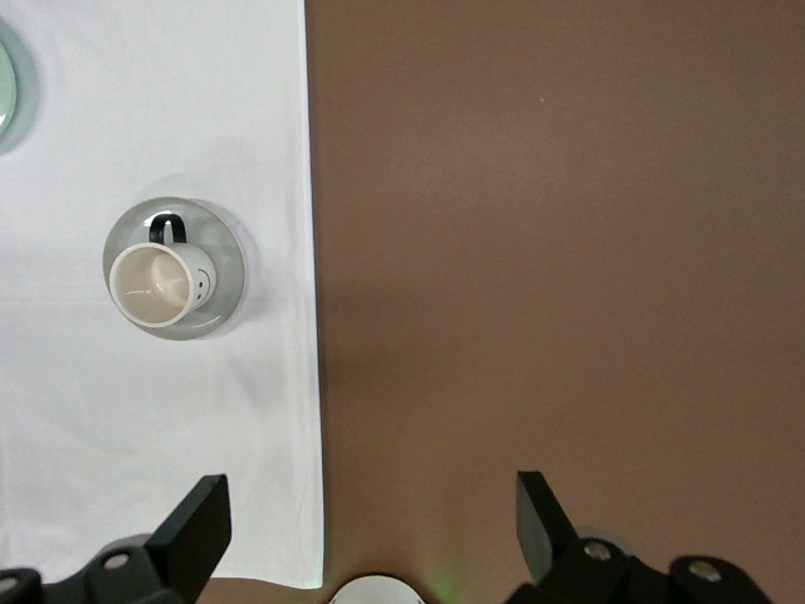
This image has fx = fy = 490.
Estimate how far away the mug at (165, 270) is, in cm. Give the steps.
Physical size ~ 11.2 cm
Endpoints: (117, 306), (196, 247)
Apparent size = sqrt((196 - 117)**2 + (306 - 247)**2) = 99 px
Distance = focal length * physical size / apparent size = 490 * 11.2 / 99 = 55.4 cm
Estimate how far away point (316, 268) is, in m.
0.627
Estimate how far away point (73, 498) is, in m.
0.695
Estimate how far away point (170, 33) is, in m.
0.582
